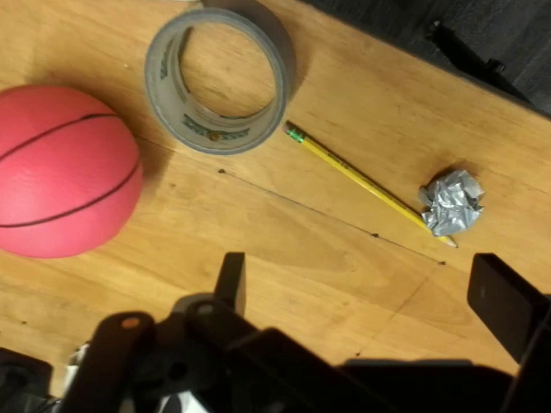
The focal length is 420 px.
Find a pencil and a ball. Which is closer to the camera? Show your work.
Pencil: pixel (294, 132), depth ≈ 31.6 cm
Ball: pixel (44, 170), depth ≈ 24.6 cm
Comparison: 24.6 < 31.6
Answer: ball
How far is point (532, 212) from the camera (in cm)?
33.9
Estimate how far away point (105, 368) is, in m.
0.090
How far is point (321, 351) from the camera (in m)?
0.471
